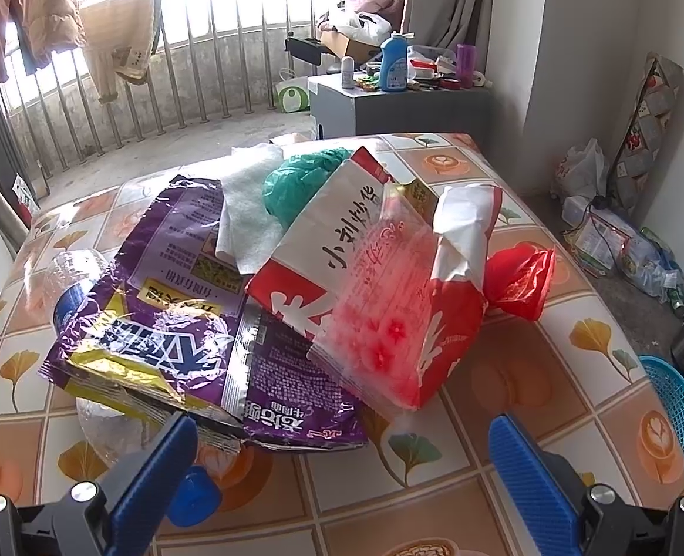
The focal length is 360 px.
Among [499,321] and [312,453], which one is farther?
[499,321]

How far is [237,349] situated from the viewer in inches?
7.46

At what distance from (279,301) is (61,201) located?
2034 millimetres

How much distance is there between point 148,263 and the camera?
0.688ft

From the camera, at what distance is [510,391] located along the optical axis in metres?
0.21

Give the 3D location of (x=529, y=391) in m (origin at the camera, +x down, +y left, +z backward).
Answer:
(0.074, -0.128, -0.212)

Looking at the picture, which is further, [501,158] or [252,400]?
[501,158]

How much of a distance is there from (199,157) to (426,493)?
183.4 cm

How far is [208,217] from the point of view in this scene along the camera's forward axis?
0.813 feet

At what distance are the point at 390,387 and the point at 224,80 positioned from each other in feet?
7.69

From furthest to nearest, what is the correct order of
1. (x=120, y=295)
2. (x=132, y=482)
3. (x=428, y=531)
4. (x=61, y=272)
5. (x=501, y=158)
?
(x=501, y=158)
(x=61, y=272)
(x=120, y=295)
(x=428, y=531)
(x=132, y=482)

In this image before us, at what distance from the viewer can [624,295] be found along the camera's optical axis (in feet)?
3.06

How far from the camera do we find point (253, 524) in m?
0.16

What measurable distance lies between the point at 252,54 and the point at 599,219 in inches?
81.66

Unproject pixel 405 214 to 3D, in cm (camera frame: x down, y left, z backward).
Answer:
(-4.4, -4.3, -24.3)

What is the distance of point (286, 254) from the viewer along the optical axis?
209 millimetres

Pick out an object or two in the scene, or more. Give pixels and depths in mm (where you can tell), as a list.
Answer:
- purple wrapper (198, 347): 184 mm
- clear bottle (74, 276)
- desk (456, 511): 160 mm
- green bag (297, 182): 236 mm
- red bag (521, 276): 255 mm
- red-white bag (368, 288): 212 mm

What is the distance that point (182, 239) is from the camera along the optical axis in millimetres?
226
